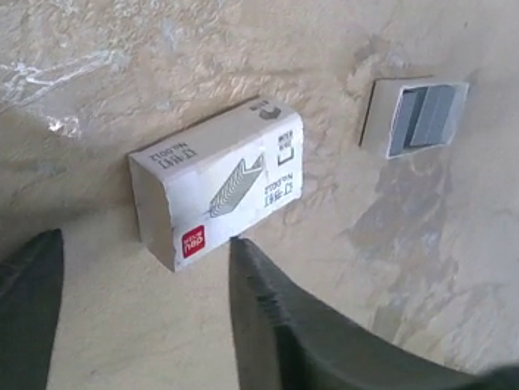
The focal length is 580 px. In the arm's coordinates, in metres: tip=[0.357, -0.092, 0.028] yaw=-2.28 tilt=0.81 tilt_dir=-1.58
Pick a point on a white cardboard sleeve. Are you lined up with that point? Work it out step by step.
White cardboard sleeve: pixel (212, 180)
Where the gripper would land if lowered vertically: (106, 220)
Offset right in the image ≈ 0.024 m
Offset up in the image ≈ 0.012 m
Image right, in the arm's axes = (cos(yaw), sin(yaw)) = (cos(-2.28), sin(-2.28)) = (-0.651, -0.759)
Image up, in the arm's axes = (-sin(yaw), cos(yaw)) = (0.759, -0.651)
Move = offset right × image right + offset up × image up = 0.024 × (-0.651, -0.759) + 0.012 × (0.759, -0.651) = (-0.007, -0.026) m
Goal = tip + move = (0.357, -0.092) + (-0.007, -0.026) = (0.350, -0.118) m
Length of the move = √((-0.007)² + (-0.026)²) = 0.027 m
Lined up (within 0.02 m)? 0.027 ≥ 0.02, so no
